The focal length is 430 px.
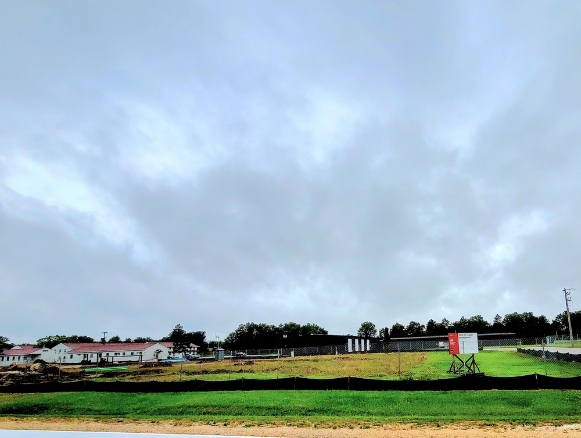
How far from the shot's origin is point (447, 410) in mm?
13953

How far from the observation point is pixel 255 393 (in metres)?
18.2

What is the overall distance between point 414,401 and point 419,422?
2.78m

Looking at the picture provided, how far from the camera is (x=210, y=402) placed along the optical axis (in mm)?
16844

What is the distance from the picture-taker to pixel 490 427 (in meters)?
12.0

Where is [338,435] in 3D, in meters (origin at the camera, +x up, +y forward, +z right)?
(-5.94, 11.83, 1.32)

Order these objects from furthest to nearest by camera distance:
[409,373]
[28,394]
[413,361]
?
[413,361] > [409,373] > [28,394]

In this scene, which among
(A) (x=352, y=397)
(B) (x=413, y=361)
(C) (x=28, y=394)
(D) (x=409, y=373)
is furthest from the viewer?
(B) (x=413, y=361)

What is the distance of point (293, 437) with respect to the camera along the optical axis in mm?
11562

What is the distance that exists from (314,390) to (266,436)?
23.0ft

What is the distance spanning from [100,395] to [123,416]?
490 cm

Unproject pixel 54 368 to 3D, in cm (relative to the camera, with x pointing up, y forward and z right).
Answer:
(-1669, 4806, -2633)

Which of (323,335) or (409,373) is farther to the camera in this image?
(323,335)

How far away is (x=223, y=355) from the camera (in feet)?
225

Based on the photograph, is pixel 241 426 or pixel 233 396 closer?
pixel 241 426

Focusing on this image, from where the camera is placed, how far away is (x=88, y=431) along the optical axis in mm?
13023

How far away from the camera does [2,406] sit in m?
17.9

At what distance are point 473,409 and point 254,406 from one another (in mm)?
7499

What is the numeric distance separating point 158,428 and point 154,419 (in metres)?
1.74

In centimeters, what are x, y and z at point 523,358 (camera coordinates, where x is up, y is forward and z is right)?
(-1027, 3169, 1715)

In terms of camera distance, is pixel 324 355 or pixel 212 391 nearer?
pixel 212 391

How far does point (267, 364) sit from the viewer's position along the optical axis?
40438 millimetres

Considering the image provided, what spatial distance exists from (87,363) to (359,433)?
233 feet
